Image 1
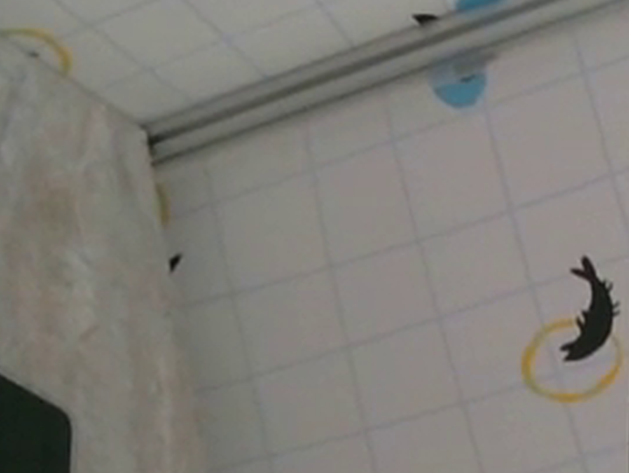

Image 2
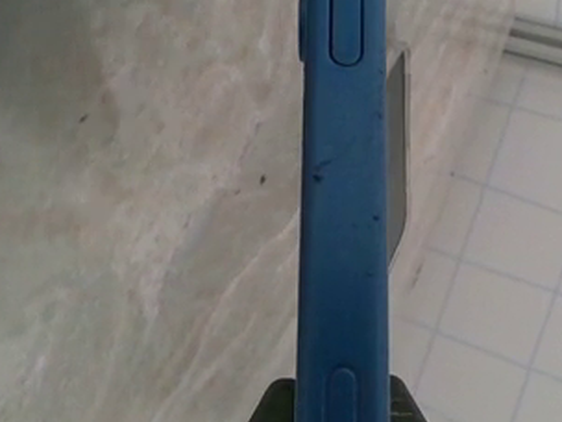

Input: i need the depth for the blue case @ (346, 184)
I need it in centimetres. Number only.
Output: 7.0
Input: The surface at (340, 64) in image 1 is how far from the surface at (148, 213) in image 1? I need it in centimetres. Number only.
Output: 20.6
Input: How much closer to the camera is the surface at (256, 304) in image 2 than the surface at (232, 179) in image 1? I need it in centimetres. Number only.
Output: 56.6
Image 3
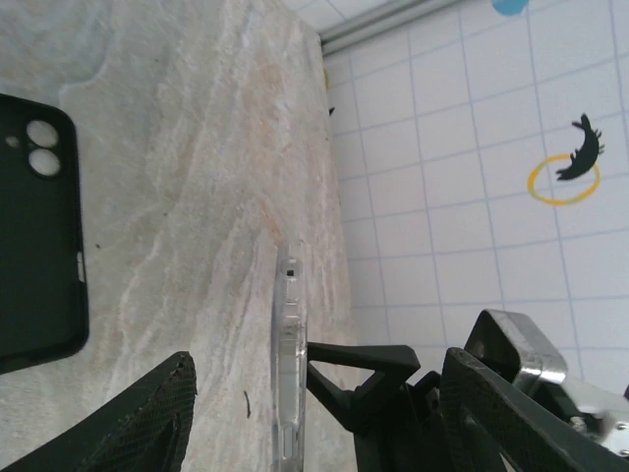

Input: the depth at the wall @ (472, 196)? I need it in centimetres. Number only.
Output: 55.8
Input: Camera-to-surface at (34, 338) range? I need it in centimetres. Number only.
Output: 21.3
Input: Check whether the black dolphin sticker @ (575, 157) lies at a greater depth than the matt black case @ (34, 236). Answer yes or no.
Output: yes
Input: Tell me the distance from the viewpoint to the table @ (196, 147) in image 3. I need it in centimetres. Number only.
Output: 34.3
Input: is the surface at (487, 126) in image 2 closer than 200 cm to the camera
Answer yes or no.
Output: yes
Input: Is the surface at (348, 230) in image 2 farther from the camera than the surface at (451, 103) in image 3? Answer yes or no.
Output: no
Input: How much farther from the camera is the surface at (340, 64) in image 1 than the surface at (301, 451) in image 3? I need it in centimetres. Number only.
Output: 66.8
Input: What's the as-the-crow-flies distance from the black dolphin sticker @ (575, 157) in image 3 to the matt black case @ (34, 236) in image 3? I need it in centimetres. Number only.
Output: 58.0
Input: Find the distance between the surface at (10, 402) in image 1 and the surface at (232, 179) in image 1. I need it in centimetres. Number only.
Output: 37.7
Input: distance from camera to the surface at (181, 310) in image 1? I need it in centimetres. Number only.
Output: 84.2
